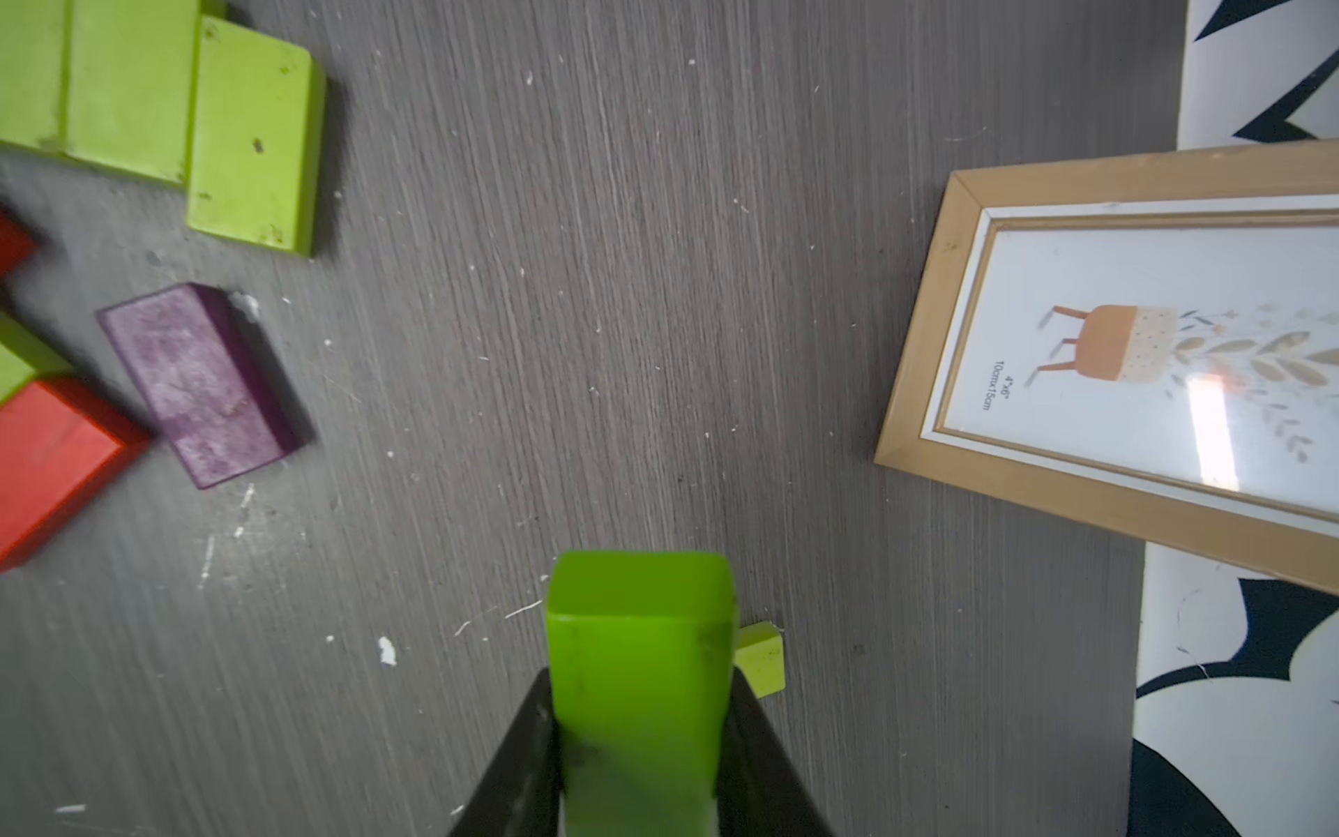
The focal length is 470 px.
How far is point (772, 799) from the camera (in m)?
0.062
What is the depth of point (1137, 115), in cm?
27.8
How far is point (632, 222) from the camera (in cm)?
19.9
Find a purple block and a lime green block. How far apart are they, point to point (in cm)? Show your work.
Purple block: at (174, 333), depth: about 15.2 cm
Lime green block: at (644, 614), depth: about 7.1 cm
Offset in the image plane: about 16.3 cm
Depth offset = 15.2 - 7.1 = 8.1 cm
Straight-line distance = sqrt(offset in the image plane^2 + depth offset^2) = sqrt(16.3^2 + 8.1^2) = 18.2 cm
